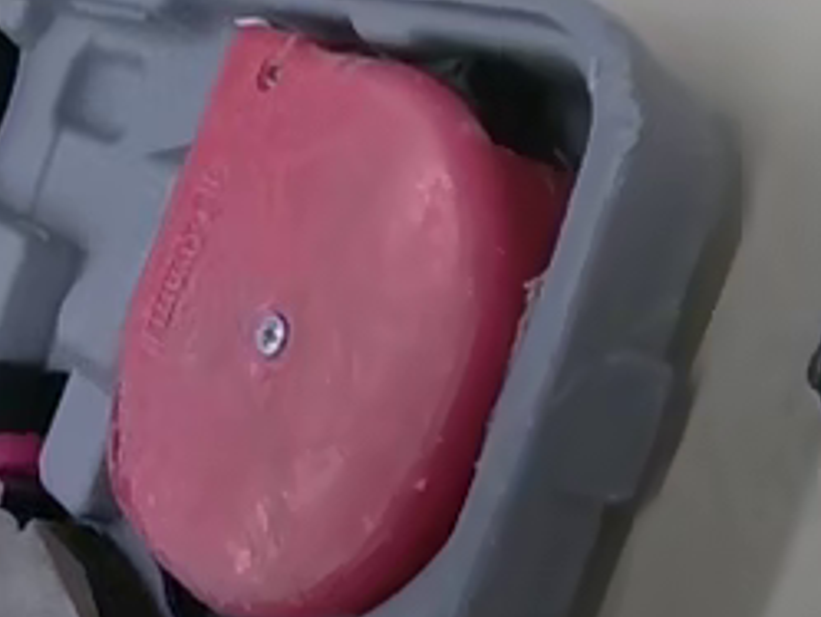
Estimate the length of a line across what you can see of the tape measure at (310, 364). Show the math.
True size: about 5.7 cm
Endpoints: (222, 616), (415, 65)
Apparent size = sqrt((415 - 222)^2 + (616 - 65)^2) = 584 px
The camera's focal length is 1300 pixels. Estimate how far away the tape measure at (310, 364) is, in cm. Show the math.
Depth = focal length * true size / apparent size = 1300 * 5.7 / 584 = 12.7 cm
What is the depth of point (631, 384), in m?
0.108
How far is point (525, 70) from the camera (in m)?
0.121
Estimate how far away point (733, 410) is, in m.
0.108
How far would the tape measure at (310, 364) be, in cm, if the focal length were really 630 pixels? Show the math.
Depth = focal length * true size / apparent size = 630 * 5.7 / 584 = 6.1 cm
